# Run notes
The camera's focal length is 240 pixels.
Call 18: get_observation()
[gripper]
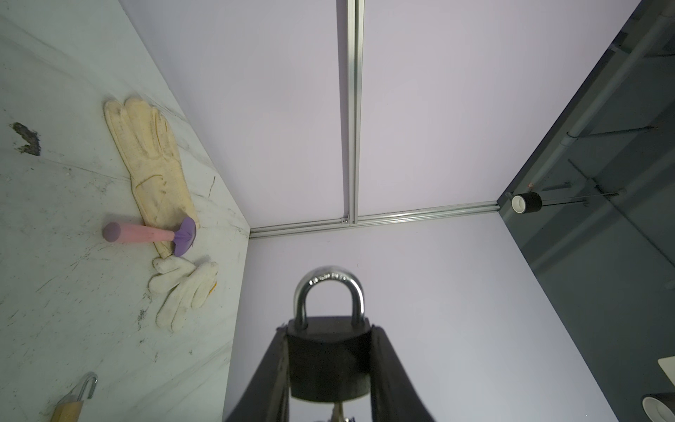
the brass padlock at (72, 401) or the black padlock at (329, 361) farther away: The brass padlock
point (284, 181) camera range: 742 millimeters
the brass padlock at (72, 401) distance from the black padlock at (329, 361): 368 millimeters
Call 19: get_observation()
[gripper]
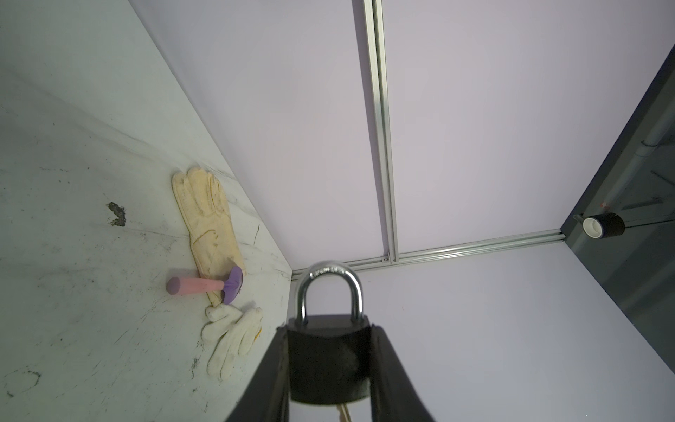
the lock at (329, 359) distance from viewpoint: 90 millimeters
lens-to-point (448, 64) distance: 460 millimeters
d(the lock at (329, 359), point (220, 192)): 500 millimeters
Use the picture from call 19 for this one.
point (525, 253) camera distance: 802 millimeters
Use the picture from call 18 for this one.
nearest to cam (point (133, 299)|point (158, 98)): Point (133, 299)
